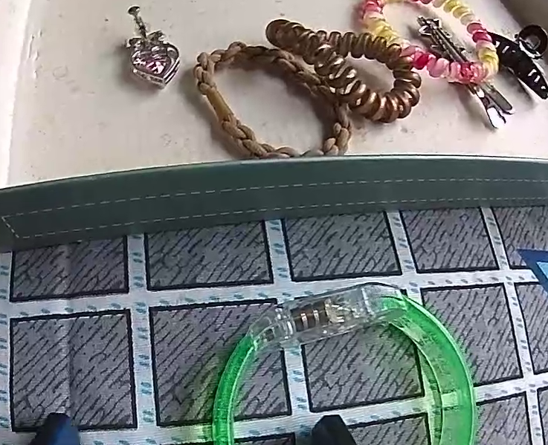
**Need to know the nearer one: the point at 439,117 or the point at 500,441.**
The point at 500,441.

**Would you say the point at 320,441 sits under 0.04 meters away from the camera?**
Nope.

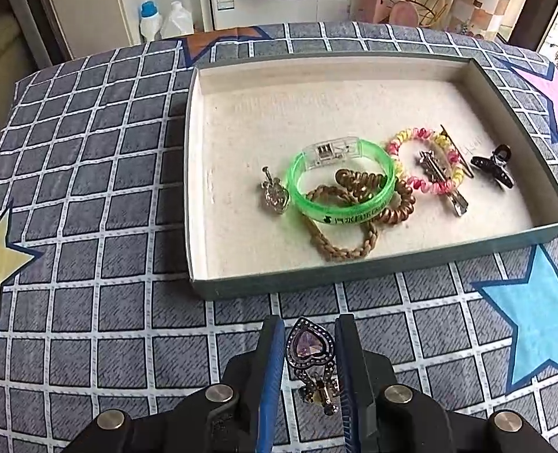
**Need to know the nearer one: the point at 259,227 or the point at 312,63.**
The point at 259,227.

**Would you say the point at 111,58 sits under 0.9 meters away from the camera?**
Yep.

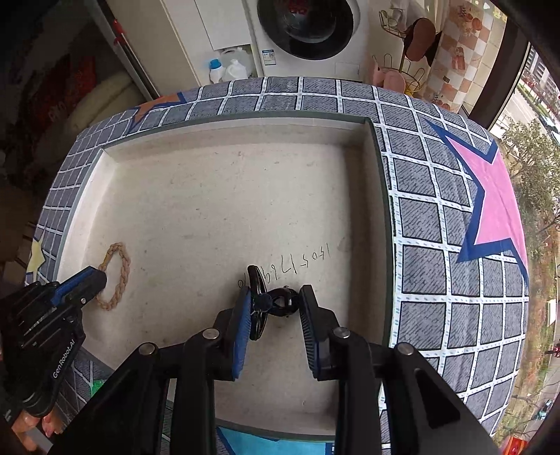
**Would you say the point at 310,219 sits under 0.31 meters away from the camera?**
Yep.

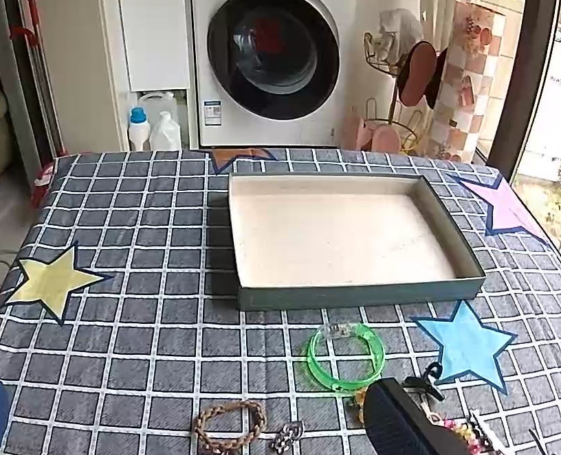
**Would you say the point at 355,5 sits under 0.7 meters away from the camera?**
Nope.

